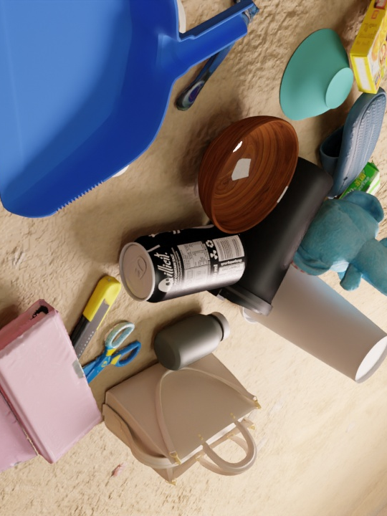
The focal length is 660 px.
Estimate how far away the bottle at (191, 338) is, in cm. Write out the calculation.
Opposite edges: (156, 356), (226, 319)
True size ≈ 11.3 cm
Size in pixels = √((226 − 156)² + (356 − 319)²) = 79 px
Distance = focal length × true size ÷ size in pixels = 660 × 11.3 ÷ 79 = 94.4 cm
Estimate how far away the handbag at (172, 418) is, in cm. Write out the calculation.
Opposite edges: (102, 407), (260, 407)
True size ≈ 22.1 cm
Size in pixels = 260 − 102 = 158 px
Distance = focal length × true size ÷ size in pixels = 660 × 22.1 ÷ 158 = 92.3 cm
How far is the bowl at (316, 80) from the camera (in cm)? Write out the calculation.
Opposite edges: (316, 30), (316, 116)
True size ≈ 11.0 cm
Size in pixels = 116 − 30 = 86 px
Distance = focal length × true size ÷ size in pixels = 660 × 11.0 ÷ 86 = 84.4 cm
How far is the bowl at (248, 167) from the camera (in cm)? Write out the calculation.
Opposite edges: (247, 117), (246, 230)
True size ≈ 13.6 cm
Size in pixels = √((247 − 246)² + (230 − 117)²) = 113 px
Distance = focal length × true size ÷ size in pixels = 660 × 13.6 ÷ 113 = 79.4 cm
